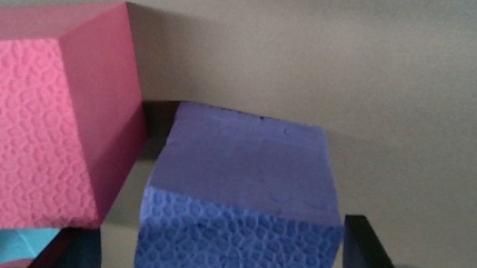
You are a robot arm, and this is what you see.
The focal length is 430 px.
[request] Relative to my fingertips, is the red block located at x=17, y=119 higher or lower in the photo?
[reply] Higher
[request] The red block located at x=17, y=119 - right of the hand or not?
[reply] No
